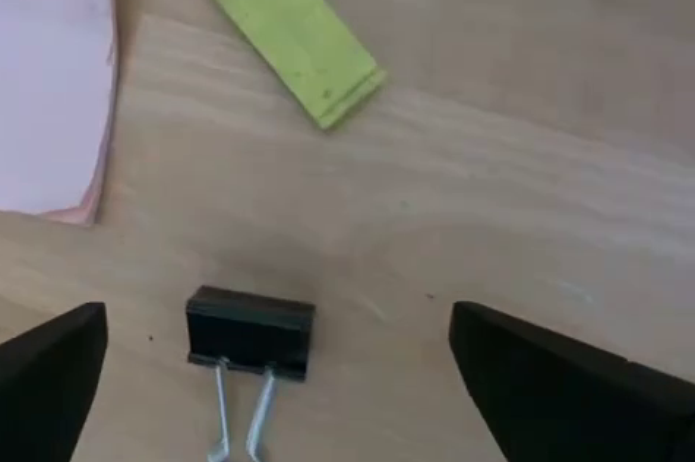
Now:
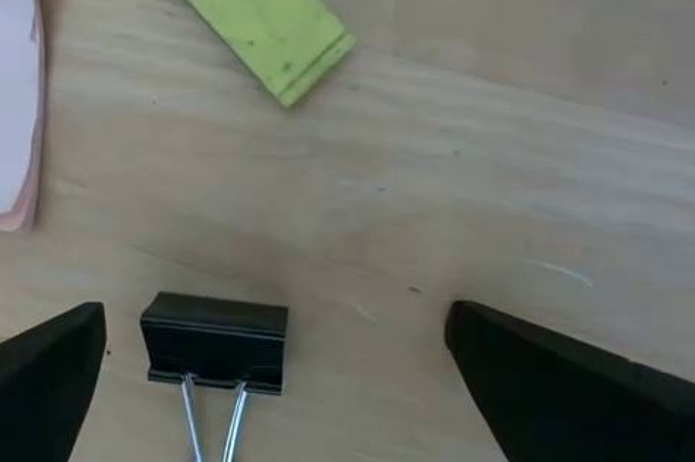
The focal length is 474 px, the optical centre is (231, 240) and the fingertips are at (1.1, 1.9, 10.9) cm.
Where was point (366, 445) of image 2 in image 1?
[382, 434]
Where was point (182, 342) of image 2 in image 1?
[220, 329]
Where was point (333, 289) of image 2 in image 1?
[356, 292]
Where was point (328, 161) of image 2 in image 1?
[359, 179]
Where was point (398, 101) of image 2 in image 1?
[423, 129]
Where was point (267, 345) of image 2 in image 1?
[295, 336]
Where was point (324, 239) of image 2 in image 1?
[350, 247]
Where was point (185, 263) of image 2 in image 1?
[226, 262]
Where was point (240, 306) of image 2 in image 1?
[272, 301]
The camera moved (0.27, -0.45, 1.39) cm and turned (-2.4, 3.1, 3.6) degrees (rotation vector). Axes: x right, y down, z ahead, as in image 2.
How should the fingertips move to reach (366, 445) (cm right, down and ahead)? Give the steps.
In image 1: (382, 434)
Lens distortion: small
Corrected for the turn = (382, 434) rotated by (2.4, -3.1, -3.6) degrees = (363, 400)
Parallax in y = 400 - 445 = -45 px
Pixels from centre = 400 - 240 = 160 px
Depth = (focal length × move down - pixels from centre × move ahead) / parallax = (474 × (-0.45) - 160 × 1.39) / (-45) = (-213.3 - 222.4) / (-45) = -435.7 / (-45) = 9.7 cm
Right of the camera = (x - centre x) × depth / focal length = (366 - 231) × 9.7 / 474 = 2.8 cm
Down from the camera = (y - centre y) × depth / focal length = (445 - 240) × 9.7 / 474 = 4.2 cm
Offset = (right, down, depth) - fingertips = (2.8, 4.2, 9.7) - (1.1, 1.9, 10.9) = (1.7, 2.3, -1.2) cm
Between the fingers? maybe
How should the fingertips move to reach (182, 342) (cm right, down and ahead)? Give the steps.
In image 1: (220, 329)
Lens distortion: small
Corrected for the turn = (220, 329) rotated by (2.4, -3.1, -3.6) degrees = (199, 310)
Parallax in y = 310 - 342 = -32 px
Pixels from centre = 310 - 240 = 70 px
Depth = (focal length × move down - pixels from centre × move ahead) / parallax = (474 × (-0.45) - 70 × 1.39) / (-32) = (-213.3 - 97.3) / (-32) = -310.6 / (-32) = 9.7 cm
Right of the camera = (x - centre x) × depth / focal length = (182 - 231) × 9.7 / 474 = -1.0 cm
Down from the camera = (y - centre y) × depth / focal length = (342 - 240) × 9.7 / 474 = 2.1 cm
Offset = (right, down, depth) - fingertips = (-1.0, 2.1, 9.7) - (1.1, 1.9, 10.9) = (-2.1, 0.2, -1.2) cm
Between the fingers? maybe
